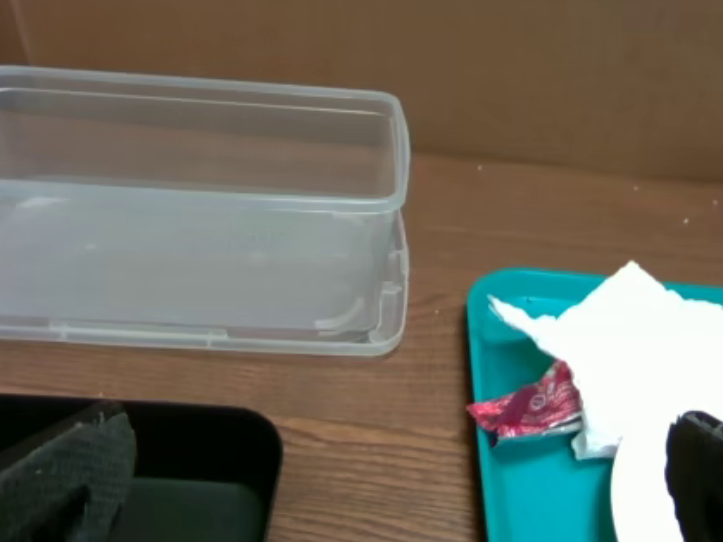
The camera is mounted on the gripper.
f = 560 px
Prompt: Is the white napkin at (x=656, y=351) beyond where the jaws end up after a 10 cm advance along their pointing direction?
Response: yes

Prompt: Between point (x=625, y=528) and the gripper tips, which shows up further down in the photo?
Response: point (x=625, y=528)

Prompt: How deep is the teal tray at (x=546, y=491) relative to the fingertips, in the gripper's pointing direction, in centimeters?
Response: 11.7 cm

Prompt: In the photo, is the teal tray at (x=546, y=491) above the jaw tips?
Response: no

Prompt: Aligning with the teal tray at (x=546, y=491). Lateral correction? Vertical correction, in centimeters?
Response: 6.8 cm to the right / 15.7 cm down

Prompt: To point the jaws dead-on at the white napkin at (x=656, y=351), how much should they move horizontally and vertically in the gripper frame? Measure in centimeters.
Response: 15.0 cm to the right / 13.7 cm down

